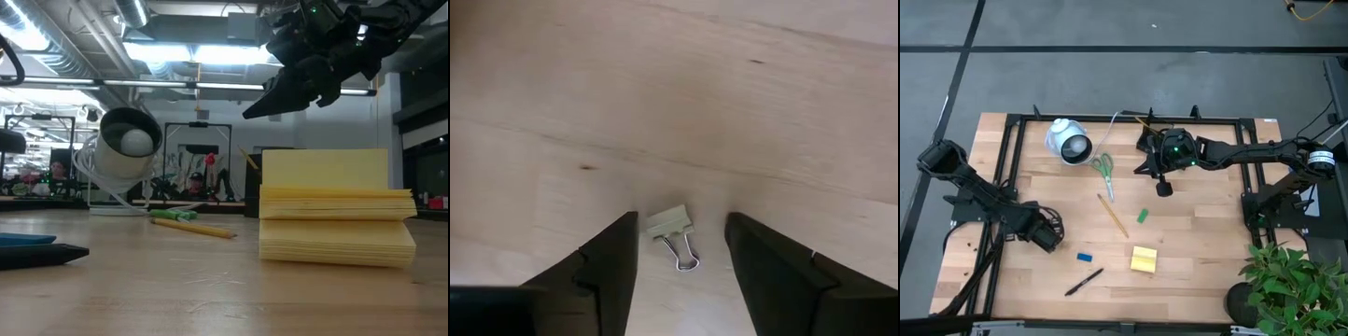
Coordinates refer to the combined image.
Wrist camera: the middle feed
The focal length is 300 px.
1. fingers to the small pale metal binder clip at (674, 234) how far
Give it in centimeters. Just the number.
0.4
